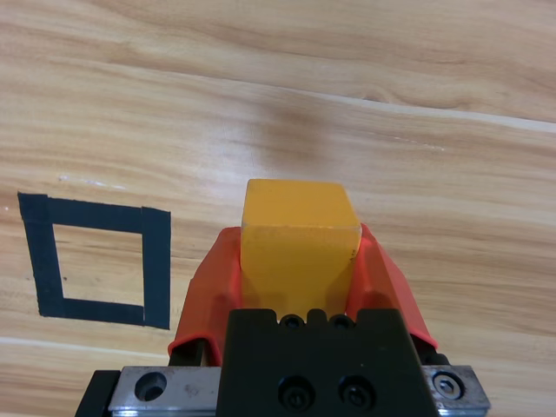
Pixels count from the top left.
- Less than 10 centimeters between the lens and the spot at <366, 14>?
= No
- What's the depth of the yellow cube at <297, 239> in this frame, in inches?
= 4.6
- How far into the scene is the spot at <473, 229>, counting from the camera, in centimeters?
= 23.0
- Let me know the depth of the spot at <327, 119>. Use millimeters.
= 203
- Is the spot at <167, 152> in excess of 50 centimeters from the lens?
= No
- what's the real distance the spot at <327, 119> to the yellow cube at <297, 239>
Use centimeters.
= 11.1
